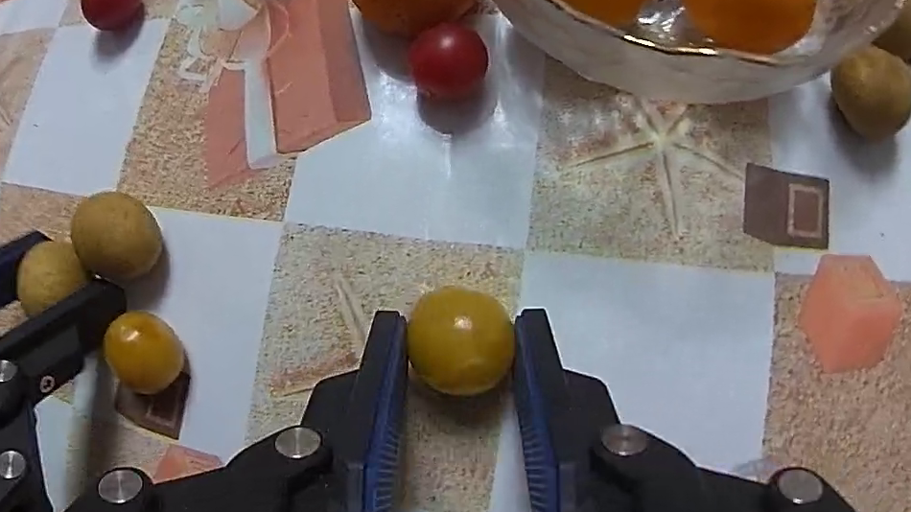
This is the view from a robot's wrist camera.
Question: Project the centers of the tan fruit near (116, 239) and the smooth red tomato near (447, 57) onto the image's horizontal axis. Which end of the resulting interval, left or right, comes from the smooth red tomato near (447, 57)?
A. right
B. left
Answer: A

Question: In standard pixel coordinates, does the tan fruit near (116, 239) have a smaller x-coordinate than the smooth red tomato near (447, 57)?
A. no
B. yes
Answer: B

